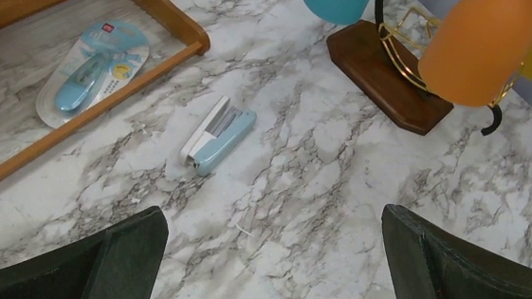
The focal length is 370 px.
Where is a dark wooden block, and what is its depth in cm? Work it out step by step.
Position in the image: (357, 50)
Endpoints: (341, 30), (434, 125)
Span in the image = sqrt((434 - 341)^2 + (125 - 30)^2) = 133 px
Real span ≈ 20.9 cm
Distance = focal length * real span / span in the image = 370 * 20.9 / 133 = 58.1 cm
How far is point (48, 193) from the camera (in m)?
0.376
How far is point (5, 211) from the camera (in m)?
0.357
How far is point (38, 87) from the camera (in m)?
0.422
